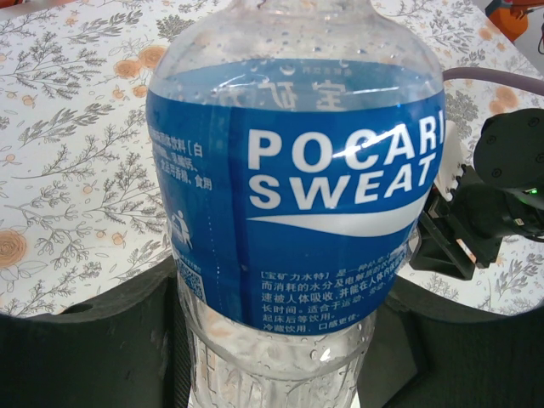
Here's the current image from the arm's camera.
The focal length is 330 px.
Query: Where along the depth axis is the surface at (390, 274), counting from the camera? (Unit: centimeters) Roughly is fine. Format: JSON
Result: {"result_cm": 8}
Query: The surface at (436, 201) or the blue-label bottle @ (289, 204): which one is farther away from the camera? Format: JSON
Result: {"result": "surface at (436, 201)"}
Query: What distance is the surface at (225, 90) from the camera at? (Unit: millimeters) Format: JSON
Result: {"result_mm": 53}
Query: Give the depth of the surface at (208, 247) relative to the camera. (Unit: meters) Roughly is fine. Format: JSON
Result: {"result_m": 0.06}
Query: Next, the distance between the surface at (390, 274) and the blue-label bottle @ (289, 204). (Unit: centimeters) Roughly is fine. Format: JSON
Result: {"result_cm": 4}
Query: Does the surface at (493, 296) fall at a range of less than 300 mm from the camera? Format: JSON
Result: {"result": false}
